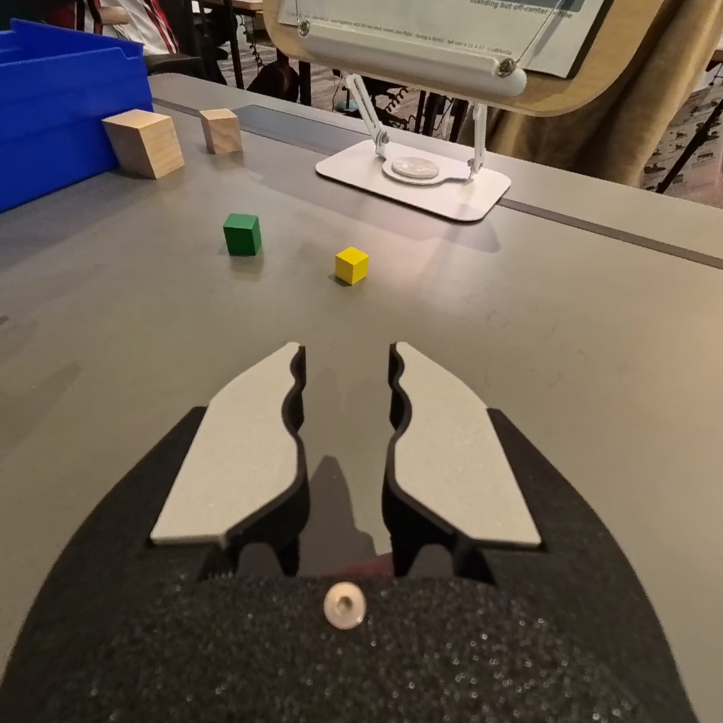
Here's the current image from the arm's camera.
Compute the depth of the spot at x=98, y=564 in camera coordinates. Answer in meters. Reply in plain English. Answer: Roughly 0.054 meters.
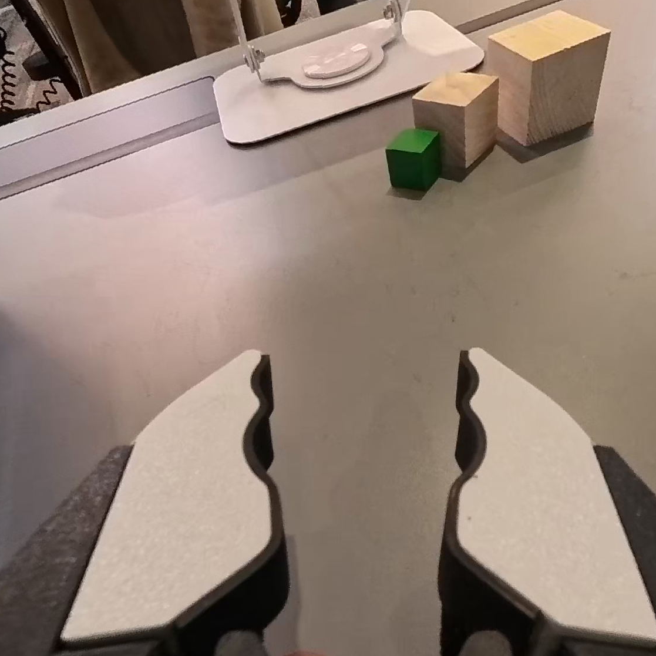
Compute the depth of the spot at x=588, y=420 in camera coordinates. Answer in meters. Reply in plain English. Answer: Roughly 0.175 meters.
